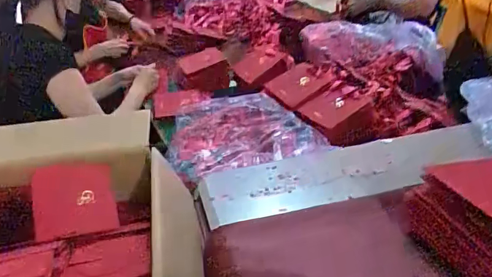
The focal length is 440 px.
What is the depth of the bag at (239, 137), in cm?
106.5
